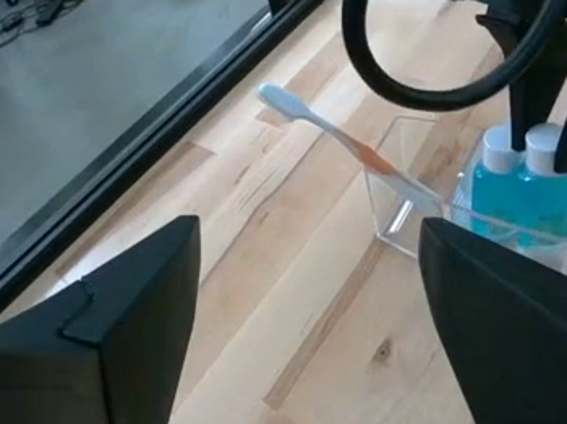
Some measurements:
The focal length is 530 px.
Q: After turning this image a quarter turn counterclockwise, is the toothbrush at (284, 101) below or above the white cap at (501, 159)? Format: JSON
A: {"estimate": "below"}
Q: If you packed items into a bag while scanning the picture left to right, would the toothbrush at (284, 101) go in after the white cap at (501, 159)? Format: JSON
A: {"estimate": "no"}
